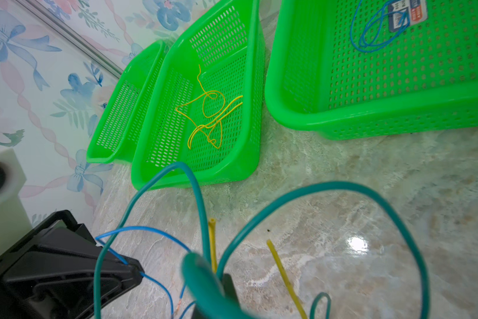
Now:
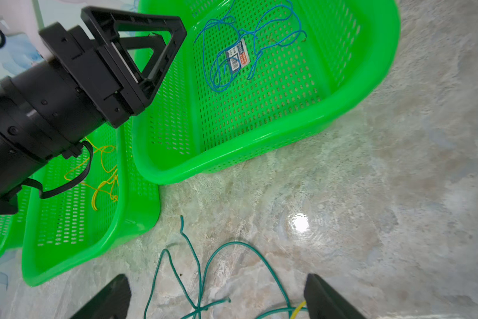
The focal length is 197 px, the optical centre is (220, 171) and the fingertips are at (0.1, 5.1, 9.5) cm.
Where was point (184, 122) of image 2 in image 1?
[312, 79]
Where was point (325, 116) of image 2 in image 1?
out of view
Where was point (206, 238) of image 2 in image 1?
[308, 205]
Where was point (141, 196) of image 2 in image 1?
[250, 142]
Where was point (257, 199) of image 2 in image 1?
[391, 182]
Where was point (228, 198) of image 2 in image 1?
[349, 172]
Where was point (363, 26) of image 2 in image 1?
out of view
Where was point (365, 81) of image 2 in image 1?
out of view
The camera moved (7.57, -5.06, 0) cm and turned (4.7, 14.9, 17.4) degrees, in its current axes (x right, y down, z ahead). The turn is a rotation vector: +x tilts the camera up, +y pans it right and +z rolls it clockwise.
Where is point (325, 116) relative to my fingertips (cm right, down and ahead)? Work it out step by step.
Same point in image 1: out of view, so can't triangulate
Estimated depth ≈ 14.7 cm
Right of the camera ≈ 7.9 cm
Down from the camera ≈ -3.8 cm
From the fingertips = (right, down, depth) − fingertips = (7.9, -3.8, 14.7) − (0.1, 5.1, 9.5) = (7.8, -8.9, 5.2) cm
Between the fingers? no
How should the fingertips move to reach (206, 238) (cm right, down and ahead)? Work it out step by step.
Same point in image 1: (308, 205)
Lens distortion: small
Corrected for the turn = (308, 205) rotated by (-4.7, -14.9, -17.4) degrees = (261, 200)
Shift in x = 261 − 206 = 55 px
Pixels from centre = 261 − 220 = 41 px
Depth = (focal length × move right − pixels from centre × move ahead) / shift = (197 × 7.57 − 41 × 0) / 55 = (1491.29 − 0) / 55 = 1491.29 / 55 = 27.1 cm
Right of the camera ≈ -1.9 cm
Down from the camera ≈ 8.5 cm
From the fingertips = (right, down, depth) − fingertips = (-1.9, 8.5, 27.1) − (0.1, 5.1, 9.5) = (-2.0, 3.4, 17.6) cm
Between the fingers? no
